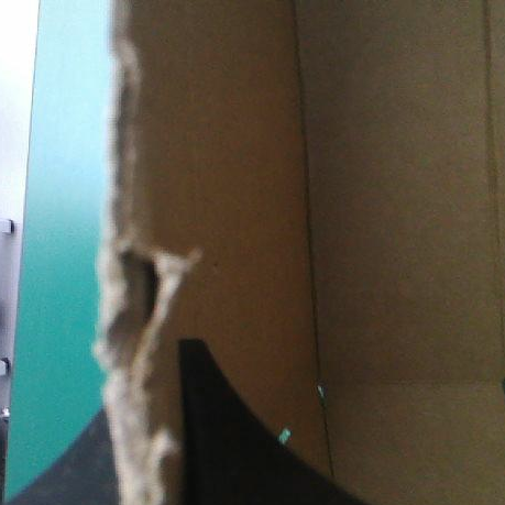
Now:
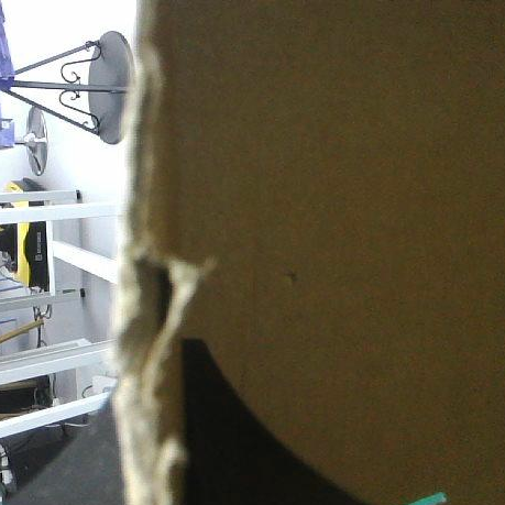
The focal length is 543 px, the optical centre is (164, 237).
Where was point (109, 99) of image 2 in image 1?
out of view
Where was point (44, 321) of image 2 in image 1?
out of view
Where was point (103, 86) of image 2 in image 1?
out of view
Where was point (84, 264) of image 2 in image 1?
out of view
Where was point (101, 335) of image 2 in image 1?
out of view
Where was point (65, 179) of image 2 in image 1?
out of view
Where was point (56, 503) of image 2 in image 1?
on the gripper
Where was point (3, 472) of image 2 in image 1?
out of view
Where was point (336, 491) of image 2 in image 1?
on the gripper
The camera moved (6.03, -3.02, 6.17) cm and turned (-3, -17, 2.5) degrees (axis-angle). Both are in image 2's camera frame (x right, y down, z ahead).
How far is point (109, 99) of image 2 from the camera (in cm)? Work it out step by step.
Same point in image 1: out of view, so can't triangulate
Depth by eye ≈ 258.9 cm
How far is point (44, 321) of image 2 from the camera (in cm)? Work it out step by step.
Same point in image 1: out of view, so can't triangulate
Depth by eye ≈ 374.2 cm
